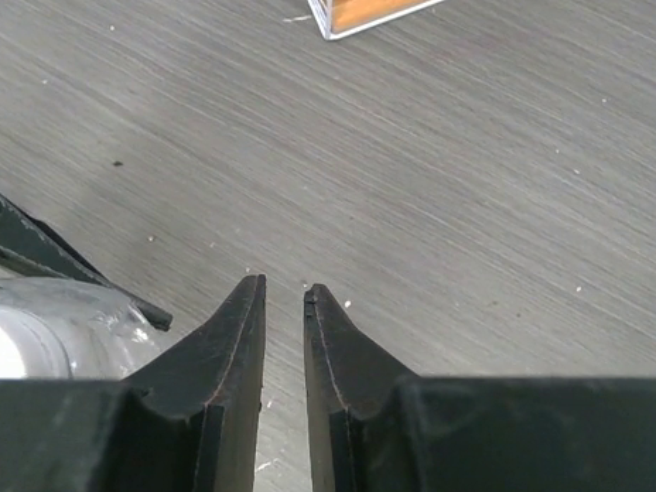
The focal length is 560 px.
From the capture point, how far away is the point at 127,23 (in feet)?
1.491

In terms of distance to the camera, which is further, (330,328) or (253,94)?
(253,94)

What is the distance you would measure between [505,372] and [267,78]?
29.3 centimetres

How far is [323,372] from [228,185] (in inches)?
14.20

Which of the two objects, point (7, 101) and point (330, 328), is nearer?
point (330, 328)

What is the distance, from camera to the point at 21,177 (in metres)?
0.434

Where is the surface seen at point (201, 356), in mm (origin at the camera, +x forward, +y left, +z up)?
(92, 21, -18)

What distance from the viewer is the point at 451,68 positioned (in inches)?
17.75

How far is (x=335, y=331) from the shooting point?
10.7cm

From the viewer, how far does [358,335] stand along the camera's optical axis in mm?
106

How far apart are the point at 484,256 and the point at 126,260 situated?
0.276m

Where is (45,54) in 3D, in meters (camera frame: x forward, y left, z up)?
(0.450, 0.241, 0.163)

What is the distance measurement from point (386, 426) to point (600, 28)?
50.5 cm

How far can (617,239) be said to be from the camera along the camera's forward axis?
1.416ft

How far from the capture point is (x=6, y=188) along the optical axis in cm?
43.2

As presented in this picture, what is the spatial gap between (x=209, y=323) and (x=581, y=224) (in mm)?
389

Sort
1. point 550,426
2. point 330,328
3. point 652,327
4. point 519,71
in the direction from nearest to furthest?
point 550,426 < point 330,328 < point 652,327 < point 519,71

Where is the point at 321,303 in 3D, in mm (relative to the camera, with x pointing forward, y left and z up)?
(128, 2, -13)

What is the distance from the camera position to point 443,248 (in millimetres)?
429

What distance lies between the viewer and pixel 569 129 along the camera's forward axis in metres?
0.444

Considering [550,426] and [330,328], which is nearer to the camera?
[550,426]

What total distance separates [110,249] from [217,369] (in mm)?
373

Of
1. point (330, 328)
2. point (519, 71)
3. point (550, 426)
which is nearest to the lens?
point (550, 426)
